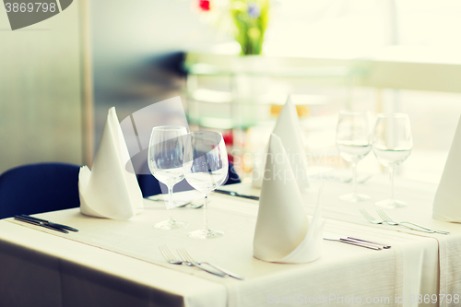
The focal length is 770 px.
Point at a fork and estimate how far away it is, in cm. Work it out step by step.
Position in the image: (406, 222)
Opposite edges: (376, 211), (448, 233)
Apparent size = √((448 − 376)² + (233 − 211)²) = 75 px
Real size ≈ 16.4 cm
Depth = focal length × real size / apparent size = 770 × 16.4 / 75 = 168.4 cm
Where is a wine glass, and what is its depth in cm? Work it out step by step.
Position in the image: (206, 171)
Opposite edges: (206, 131), (206, 238)
Apparent size = 238 − 131 = 107 px
Real size ≈ 20.7 cm
Depth = focal length × real size / apparent size = 770 × 20.7 / 107 = 149.0 cm
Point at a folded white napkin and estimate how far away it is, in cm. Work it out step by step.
Position in the image: (284, 215)
Opposite edges: (272, 135), (292, 262)
Apparent size = √((292 − 272)² + (262 − 135)²) = 129 px
Real size ≈ 23.4 cm
Depth = focal length × real size / apparent size = 770 × 23.4 / 129 = 139.7 cm
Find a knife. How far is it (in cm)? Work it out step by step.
Position in the image: (351, 242)
Opposite edges: (324, 235), (382, 248)
Apparent size = √((382 − 324)² + (248 − 235)²) = 59 px
Real size ≈ 11.8 cm
Depth = focal length × real size / apparent size = 770 × 11.8 / 59 = 154.0 cm
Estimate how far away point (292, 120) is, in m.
1.937
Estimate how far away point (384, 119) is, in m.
1.780
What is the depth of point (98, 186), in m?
1.684
